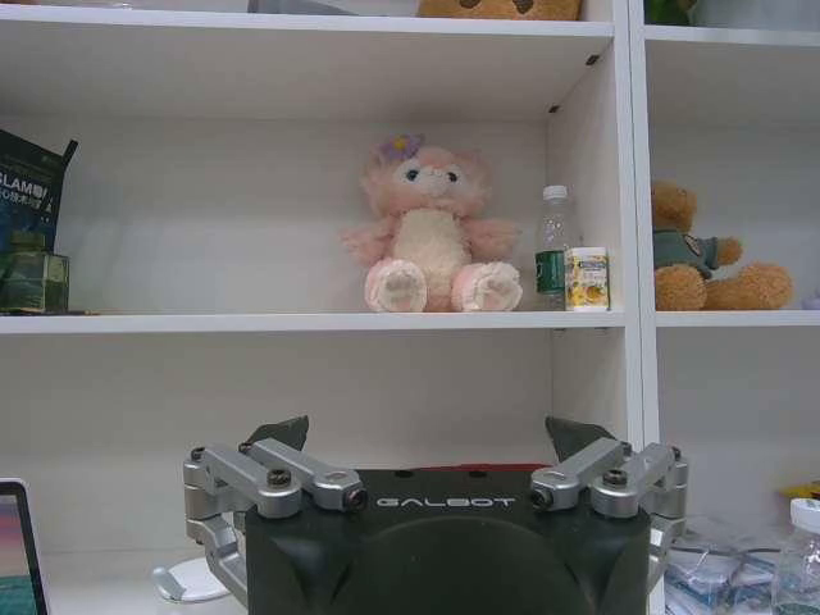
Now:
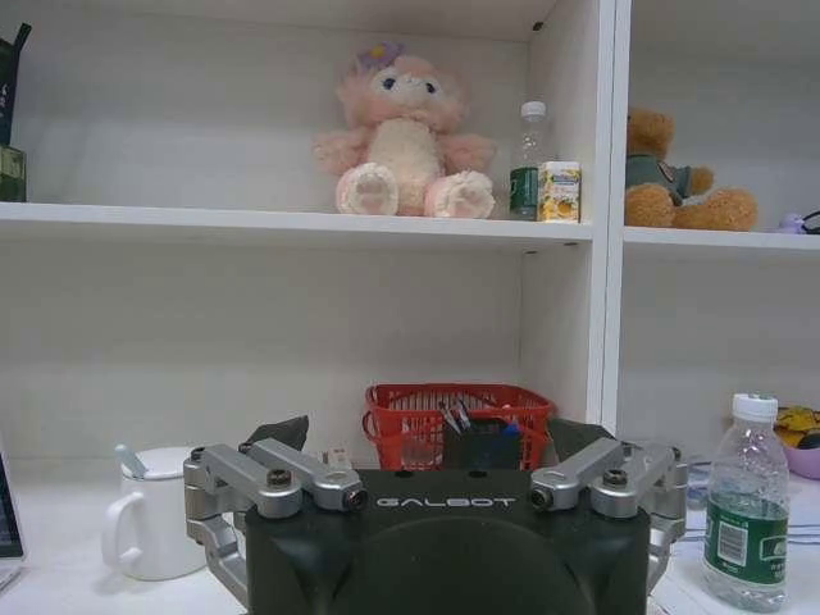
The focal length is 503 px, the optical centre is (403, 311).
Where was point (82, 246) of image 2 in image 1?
[119, 339]
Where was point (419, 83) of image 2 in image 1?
[442, 174]
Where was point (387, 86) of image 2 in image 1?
[410, 177]
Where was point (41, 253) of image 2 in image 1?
[80, 347]
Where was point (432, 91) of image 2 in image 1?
[454, 179]
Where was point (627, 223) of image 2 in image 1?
[659, 307]
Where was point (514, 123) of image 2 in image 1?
[537, 204]
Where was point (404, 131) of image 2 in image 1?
[428, 220]
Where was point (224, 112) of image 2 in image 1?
[254, 204]
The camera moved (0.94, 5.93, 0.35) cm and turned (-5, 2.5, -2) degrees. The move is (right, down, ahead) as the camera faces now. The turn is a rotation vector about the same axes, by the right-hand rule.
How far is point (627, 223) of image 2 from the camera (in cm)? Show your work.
Same point in image 1: (659, 307)
Lens distortion: small
With the camera's turn undone = (659, 307) rotated by (5, -2.5, 2) degrees = (634, 272)
Parallax in y = 272 − 223 = 49 px
Pixels from centre = 272 − 311 = -39 px
Depth = (focal length × move down − pixels from centre × move ahead) ÷ parallax = (503 × 5.93 − (-39) × 0.35) ÷ 49 = (2982.79 − (-13.65)) ÷ 49 = 2996.44 ÷ 49 = 61.2 cm
